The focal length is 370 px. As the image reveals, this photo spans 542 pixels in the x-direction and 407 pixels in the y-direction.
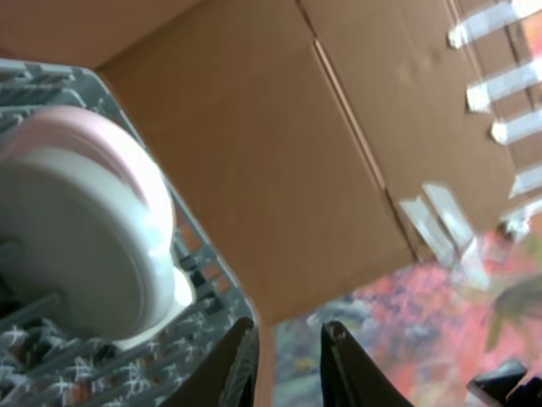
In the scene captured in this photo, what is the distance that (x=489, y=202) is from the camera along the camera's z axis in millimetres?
863

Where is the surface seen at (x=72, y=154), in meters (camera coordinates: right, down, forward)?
(-0.144, -0.036, 0.274)

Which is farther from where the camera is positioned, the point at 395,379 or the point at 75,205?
the point at 395,379

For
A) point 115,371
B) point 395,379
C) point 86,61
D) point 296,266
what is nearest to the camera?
point 115,371

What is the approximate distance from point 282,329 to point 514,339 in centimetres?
63.0

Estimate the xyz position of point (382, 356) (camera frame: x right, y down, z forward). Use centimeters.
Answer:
(30.8, 42.3, 99.4)

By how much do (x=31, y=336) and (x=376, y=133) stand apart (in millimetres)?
740

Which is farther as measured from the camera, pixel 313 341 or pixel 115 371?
pixel 313 341

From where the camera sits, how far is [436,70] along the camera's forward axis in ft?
2.65

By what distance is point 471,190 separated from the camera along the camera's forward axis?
0.86 m

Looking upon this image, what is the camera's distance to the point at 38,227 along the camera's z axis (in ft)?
0.93

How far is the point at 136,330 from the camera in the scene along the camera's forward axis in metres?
0.32

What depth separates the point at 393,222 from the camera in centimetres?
89.1

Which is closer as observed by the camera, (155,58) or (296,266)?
(155,58)

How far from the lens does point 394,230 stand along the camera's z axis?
2.939ft

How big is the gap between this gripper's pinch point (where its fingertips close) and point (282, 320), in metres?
0.93

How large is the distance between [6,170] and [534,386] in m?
0.57

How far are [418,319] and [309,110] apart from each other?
61.6 centimetres

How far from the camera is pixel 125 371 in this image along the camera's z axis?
44.6cm

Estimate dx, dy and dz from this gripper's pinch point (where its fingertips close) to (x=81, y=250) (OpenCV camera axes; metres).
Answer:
(-0.146, 0.001, 0.188)

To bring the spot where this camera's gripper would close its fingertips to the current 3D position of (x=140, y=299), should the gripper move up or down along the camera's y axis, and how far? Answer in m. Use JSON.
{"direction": "down", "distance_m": 0.041}

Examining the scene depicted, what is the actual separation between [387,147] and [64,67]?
65.5 centimetres

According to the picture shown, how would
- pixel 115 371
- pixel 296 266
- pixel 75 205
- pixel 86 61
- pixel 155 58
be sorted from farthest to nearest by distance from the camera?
pixel 296 266
pixel 155 58
pixel 86 61
pixel 115 371
pixel 75 205

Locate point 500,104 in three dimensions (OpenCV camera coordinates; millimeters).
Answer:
(531, -229, 814)

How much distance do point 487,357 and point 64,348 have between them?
102.9cm

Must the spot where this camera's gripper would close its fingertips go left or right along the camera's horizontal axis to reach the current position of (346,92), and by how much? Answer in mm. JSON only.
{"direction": "right", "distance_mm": 168}

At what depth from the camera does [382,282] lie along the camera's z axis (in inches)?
37.00
